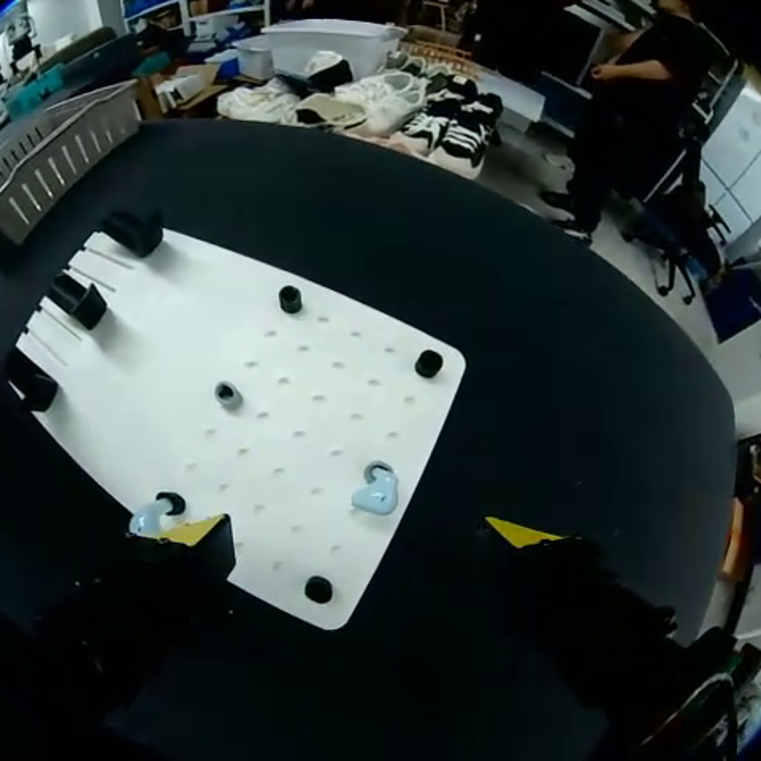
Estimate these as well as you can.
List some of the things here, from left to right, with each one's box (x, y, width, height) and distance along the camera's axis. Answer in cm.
1. white plastic board: [17, 231, 448, 398], 16.1 cm
2. light blue plastic part: [128, 499, 45, 38], 10.9 cm
3. black cylindrical cap: [279, 285, 24, 29], 17.0 cm
4. black cylindrical cap: [304, 576, 29, 28], 12.8 cm
5. light blue plastic part: [352, 463, 46, 52], 11.9 cm
6. black and white sneaker: [388, 100, 70, 57], 55.1 cm
7. black cylindrical cap: [415, 350, 29, 29], 16.1 cm
8. black and white sneaker: [431, 95, 72, 84], 54.0 cm
9. black and white sneaker: [552, 220, 41, 27], 124.6 cm

